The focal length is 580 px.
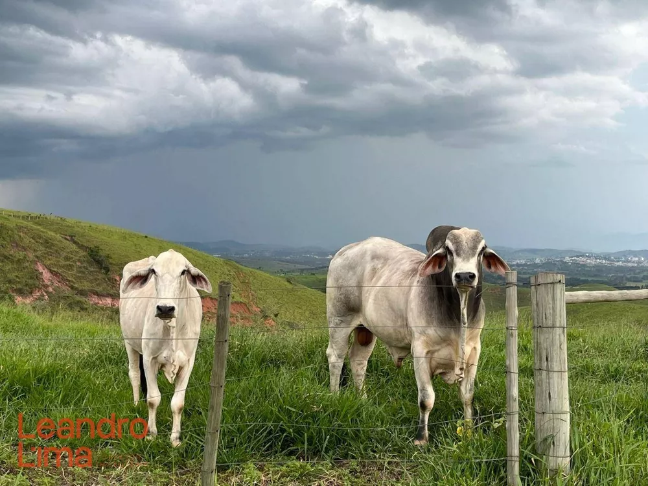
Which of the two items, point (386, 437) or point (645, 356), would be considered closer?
point (386, 437)

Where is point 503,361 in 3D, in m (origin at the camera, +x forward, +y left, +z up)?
(8.50, -2.62, -1.73)

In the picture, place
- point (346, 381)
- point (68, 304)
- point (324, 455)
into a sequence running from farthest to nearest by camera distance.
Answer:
point (68, 304)
point (346, 381)
point (324, 455)

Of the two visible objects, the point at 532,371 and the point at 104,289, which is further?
the point at 104,289

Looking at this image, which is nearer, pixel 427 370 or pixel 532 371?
pixel 427 370

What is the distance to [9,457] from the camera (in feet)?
18.5

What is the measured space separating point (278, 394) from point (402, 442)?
141 centimetres

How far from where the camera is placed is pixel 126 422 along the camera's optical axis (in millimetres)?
6215

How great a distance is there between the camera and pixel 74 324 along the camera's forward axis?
13641mm

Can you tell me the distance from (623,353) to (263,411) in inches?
264

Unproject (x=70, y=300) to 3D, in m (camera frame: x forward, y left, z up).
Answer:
(42.62, 18.51, -4.20)

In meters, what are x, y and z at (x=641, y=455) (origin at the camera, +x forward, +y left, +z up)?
(5.15, -2.80, -1.88)

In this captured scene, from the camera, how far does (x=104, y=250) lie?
2090 inches

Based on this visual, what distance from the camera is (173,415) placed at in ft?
19.7

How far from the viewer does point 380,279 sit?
25.6ft

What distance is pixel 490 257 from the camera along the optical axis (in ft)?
20.9

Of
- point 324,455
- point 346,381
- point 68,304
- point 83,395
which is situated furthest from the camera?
point 68,304

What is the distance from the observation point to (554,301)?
5.02 m

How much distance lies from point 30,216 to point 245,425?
2632 inches

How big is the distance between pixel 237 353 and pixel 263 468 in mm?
2786

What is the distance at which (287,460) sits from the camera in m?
5.77

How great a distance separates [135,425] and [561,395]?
169 inches

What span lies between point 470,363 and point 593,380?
113 inches
